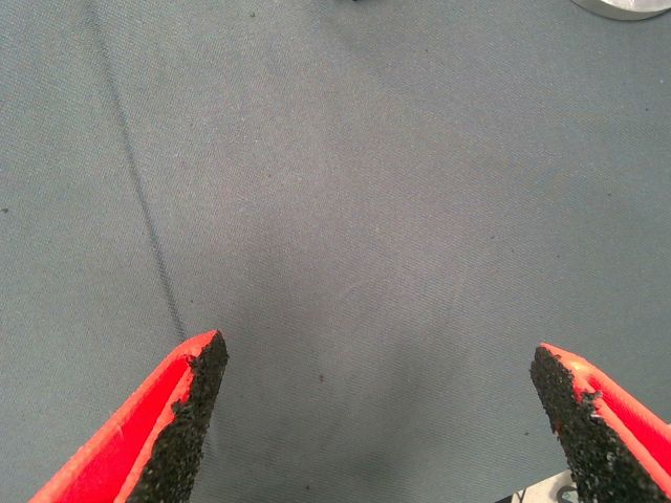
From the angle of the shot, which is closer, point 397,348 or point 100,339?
point 100,339

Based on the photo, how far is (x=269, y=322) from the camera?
164 millimetres

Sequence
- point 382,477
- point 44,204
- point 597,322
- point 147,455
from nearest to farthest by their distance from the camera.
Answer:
point 147,455
point 44,204
point 382,477
point 597,322

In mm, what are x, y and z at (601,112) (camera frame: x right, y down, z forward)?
(131, -73, 204)

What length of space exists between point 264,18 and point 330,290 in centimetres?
11.3

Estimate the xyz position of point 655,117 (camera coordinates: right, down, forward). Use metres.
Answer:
(0.167, -0.074, 0.215)

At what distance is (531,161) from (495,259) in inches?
1.99

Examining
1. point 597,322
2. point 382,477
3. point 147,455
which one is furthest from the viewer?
point 597,322

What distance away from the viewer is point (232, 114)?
160 millimetres

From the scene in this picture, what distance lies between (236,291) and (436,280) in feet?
0.284

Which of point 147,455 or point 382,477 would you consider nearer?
point 147,455

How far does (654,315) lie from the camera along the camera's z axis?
211mm

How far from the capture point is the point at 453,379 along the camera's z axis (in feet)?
0.605

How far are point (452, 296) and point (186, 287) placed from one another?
0.113 metres

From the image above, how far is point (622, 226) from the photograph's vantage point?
0.678 feet

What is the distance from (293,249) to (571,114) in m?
0.153

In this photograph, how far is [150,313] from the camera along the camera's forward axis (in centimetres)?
15.2

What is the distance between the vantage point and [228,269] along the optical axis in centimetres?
15.9

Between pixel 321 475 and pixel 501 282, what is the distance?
117 millimetres

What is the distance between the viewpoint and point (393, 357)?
0.178 m

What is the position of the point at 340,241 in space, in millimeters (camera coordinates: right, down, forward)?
(-1, -6, 171)

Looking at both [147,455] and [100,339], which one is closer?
[147,455]

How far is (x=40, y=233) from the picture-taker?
143mm
